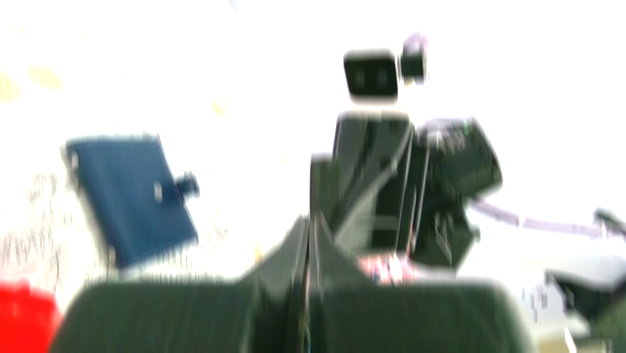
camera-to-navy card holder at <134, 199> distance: 245 millimetres
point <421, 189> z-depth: 236 millimetres
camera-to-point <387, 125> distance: 230 millimetres
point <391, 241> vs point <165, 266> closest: point <391, 241>
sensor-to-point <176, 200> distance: 284 millimetres
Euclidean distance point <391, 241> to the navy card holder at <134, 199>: 198 millimetres
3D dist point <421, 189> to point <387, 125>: 54 millimetres
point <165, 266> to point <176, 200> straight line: 58 millimetres
